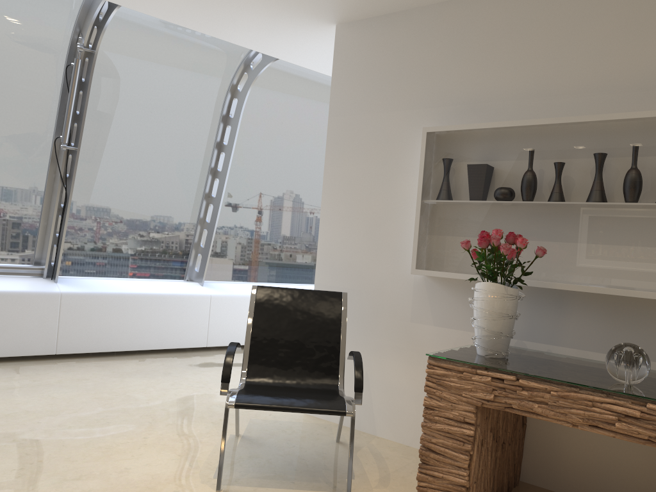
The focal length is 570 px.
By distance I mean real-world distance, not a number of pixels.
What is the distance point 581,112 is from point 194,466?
9.43 feet

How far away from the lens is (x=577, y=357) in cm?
306

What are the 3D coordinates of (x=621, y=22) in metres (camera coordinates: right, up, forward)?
(1.58, 1.20, 3.06)

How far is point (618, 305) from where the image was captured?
2987 mm

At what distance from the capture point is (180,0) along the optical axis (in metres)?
4.03

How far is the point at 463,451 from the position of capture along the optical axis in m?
2.65

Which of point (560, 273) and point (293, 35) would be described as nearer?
point (560, 273)

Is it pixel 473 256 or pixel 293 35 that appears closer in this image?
pixel 473 256

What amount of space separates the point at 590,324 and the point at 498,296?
660 mm

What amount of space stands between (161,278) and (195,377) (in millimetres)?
1735

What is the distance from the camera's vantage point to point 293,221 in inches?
285

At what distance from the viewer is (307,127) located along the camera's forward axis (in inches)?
271

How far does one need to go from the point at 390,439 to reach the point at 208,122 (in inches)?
154

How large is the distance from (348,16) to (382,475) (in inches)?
121

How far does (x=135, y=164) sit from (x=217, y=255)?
1.48m

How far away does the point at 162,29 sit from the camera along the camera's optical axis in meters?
5.28

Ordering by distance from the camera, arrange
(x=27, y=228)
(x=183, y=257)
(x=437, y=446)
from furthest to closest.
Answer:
(x=183, y=257) → (x=27, y=228) → (x=437, y=446)

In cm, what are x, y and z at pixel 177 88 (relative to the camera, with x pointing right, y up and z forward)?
(-154, 161, 579)

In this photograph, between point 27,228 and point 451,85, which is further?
point 27,228

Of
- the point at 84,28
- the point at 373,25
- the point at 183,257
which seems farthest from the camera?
the point at 183,257

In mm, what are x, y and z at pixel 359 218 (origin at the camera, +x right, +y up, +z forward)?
(220, 197, 4016)

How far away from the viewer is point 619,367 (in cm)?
239

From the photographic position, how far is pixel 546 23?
330 centimetres
